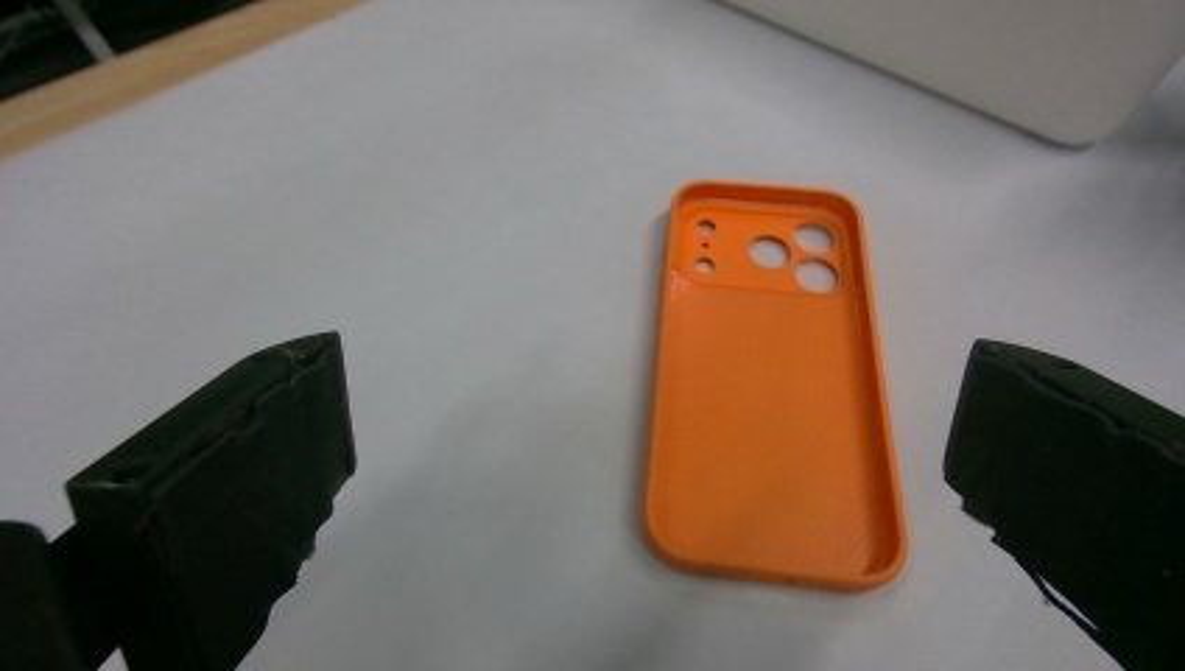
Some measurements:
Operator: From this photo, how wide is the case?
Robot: 7.7 centimeters
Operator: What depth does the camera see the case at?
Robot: 20.5 centimeters
